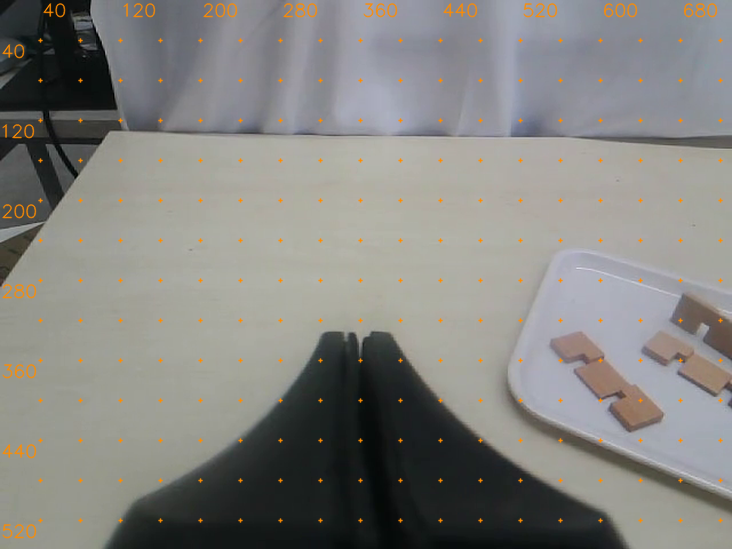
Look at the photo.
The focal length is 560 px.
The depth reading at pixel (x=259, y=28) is 61.1 cm.
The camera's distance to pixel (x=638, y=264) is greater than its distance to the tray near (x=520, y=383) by 10.5 cm.
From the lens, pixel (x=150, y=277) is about 44.4 cm away.
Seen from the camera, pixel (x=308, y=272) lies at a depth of 45.0 cm.
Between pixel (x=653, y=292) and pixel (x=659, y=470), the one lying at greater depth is pixel (x=653, y=292).
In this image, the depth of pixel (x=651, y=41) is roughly 62.6 cm.
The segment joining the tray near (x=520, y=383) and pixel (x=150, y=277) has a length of 28.7 cm.
